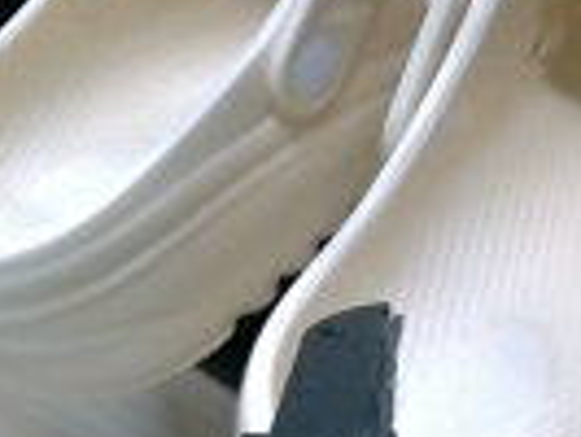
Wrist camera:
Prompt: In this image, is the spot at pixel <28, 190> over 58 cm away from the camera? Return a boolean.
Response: False

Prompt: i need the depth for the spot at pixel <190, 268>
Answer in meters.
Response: Looks like 0.220 m.

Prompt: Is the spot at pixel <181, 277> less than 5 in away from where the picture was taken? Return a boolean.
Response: False

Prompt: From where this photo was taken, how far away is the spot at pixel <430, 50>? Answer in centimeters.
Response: The spot at pixel <430, 50> sits about 20.5 cm away.

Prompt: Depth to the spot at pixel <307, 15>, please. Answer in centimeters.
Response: It's about 21.9 cm away.

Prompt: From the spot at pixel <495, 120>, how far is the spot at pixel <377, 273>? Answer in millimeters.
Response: Around 50 mm.

